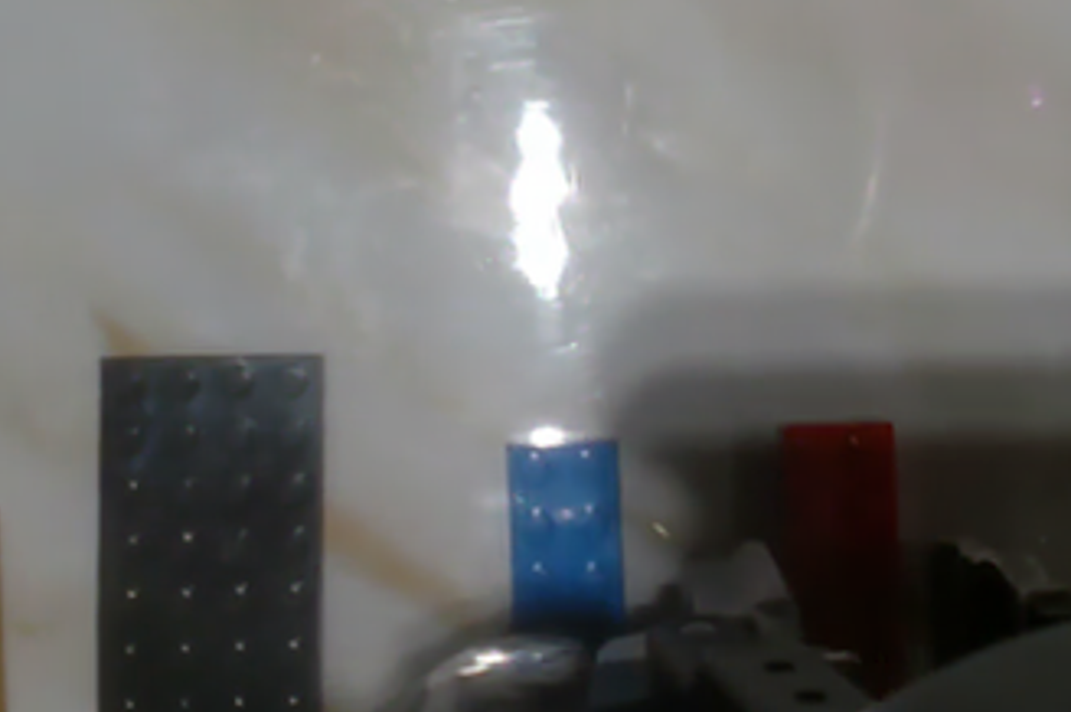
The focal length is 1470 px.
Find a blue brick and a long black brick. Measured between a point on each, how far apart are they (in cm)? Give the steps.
Blue brick: pixel (569, 534), depth ≈ 21.7 cm
Long black brick: pixel (210, 569), depth ≈ 21.8 cm
Difference across the image ≈ 5.3 cm
Depth difference = 21.8 − 21.7 = 0.1 cm
Straight-line distance = √(difference across the image² + depth difference²) = √(5.3² + 0.1²) = 5.3 cm
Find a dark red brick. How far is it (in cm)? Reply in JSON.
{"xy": [844, 547], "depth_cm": 21.4}
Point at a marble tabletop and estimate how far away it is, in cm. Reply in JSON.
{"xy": [909, 148], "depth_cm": 22.6}
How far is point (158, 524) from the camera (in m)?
0.219
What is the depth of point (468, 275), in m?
0.223
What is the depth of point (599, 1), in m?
0.226
